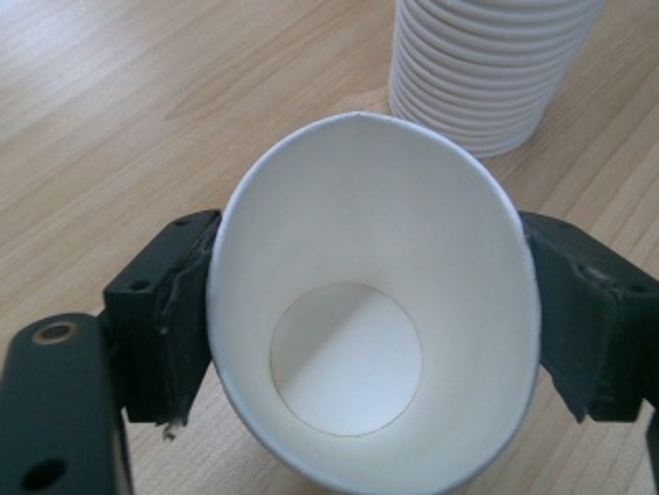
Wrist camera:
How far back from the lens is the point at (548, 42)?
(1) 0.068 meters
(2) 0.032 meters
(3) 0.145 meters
3
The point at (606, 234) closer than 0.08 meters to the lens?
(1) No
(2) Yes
1
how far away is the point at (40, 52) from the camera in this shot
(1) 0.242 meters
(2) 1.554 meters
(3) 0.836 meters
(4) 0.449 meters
1
